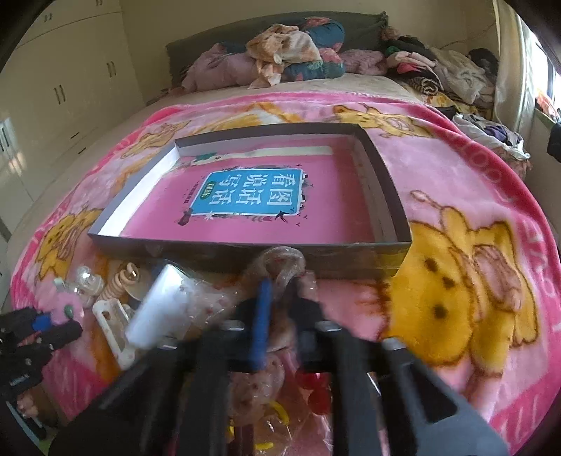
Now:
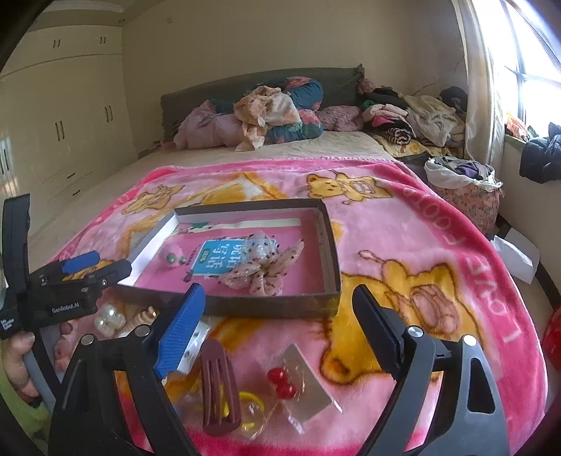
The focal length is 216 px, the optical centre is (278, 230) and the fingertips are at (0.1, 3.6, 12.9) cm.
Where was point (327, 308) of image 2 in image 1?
[386, 266]
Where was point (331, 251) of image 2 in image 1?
[382, 185]
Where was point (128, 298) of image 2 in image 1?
[112, 255]
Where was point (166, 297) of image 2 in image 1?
[154, 249]
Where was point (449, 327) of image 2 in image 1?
[516, 303]
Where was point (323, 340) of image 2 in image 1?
[379, 314]
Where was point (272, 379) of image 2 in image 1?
[304, 382]
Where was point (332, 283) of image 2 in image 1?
[388, 230]
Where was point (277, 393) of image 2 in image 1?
[310, 404]
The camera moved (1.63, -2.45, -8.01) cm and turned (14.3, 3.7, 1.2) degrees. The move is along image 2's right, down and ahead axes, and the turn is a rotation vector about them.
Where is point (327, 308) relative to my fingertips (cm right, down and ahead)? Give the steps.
Same point in image 1: (386, 266)
Lens distortion: too large to triangulate
Depth: about 20.8 cm
Right of the camera: about 5.0 cm
Down from the camera: about 8.1 cm
Offset = (right, down, depth) - fingertips = (5.0, 8.1, 20.8) - (0.1, 3.6, 12.9) = (4.9, 4.5, 7.9) cm
Is that point where the fingertips would close? no
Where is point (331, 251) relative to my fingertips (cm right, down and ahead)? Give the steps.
Same point in image 1: (382, 185)
Lens distortion: too large to triangulate
Depth: about 27.5 cm
Right of the camera: about 6.9 cm
Down from the camera: about 2.7 cm
Offset = (right, down, depth) - fingertips = (6.9, 2.7, 27.5) - (0.1, 3.6, 12.9) = (6.8, -0.9, 14.6) cm
Is that point where the fingertips would close? no
